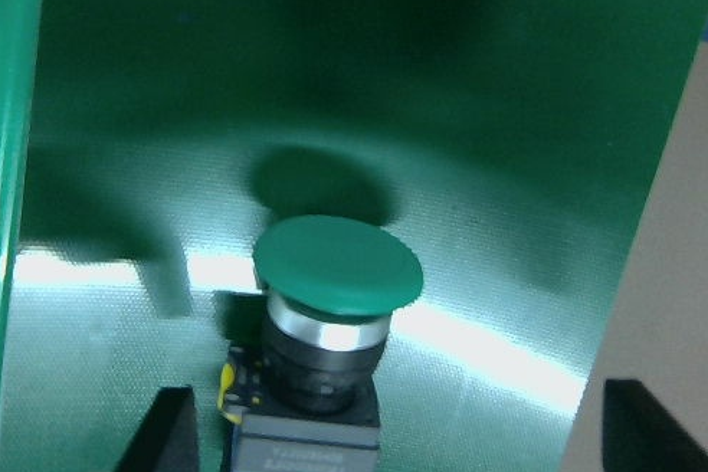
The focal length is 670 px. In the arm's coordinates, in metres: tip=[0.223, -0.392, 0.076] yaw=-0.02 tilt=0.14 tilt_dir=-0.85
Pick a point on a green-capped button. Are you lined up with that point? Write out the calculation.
Green-capped button: pixel (337, 265)
Where the gripper would land: (387, 372)
Error right in the picture ≈ -0.014 m
Error up in the picture ≈ 0.040 m
Picture right, in the arm's axes = (cos(yaw), sin(yaw)) = (cos(-0.02), sin(-0.02)) = (1.000, -0.020)
Picture up, in the arm's axes = (-sin(yaw), cos(yaw)) = (0.020, 1.000)
Move = error right × picture right + error up × picture up = -0.014 × (1.000, -0.020) + 0.040 × (0.020, 1.000) = (-0.013, 0.040) m
New position = tip + move = (0.223, -0.392) + (-0.013, 0.040) = (0.210, -0.352) m
Length of the move = √((-0.013)² + 0.040²) = 0.042 m
Lined up (within 0.02 m)? 0.042 ≥ 0.02, so no
